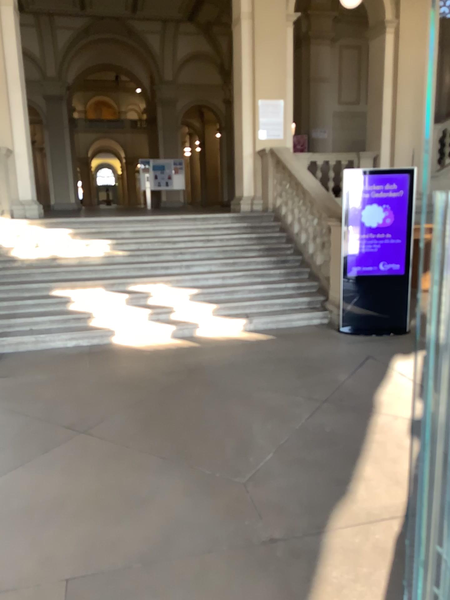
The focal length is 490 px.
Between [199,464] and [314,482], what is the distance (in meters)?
0.67

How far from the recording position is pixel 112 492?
2.62 m

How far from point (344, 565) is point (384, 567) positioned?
0.54 feet

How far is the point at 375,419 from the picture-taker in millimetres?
3391

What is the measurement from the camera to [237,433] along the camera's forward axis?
3.23m

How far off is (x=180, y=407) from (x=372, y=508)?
1.62 meters

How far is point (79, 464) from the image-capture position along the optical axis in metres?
2.89

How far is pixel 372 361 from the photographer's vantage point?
4551mm

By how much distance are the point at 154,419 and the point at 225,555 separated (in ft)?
4.74

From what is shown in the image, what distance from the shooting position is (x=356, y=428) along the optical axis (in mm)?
3268

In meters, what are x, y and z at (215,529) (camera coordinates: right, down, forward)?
(-0.04, 1.11, 2.30)

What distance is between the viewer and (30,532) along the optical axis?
7.57 ft

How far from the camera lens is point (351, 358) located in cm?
463

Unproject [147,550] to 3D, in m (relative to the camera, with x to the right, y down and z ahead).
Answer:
(-0.34, 1.14, 2.18)

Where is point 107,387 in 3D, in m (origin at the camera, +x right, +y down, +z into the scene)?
(-0.97, 0.78, 4.09)

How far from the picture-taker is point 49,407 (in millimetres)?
3697
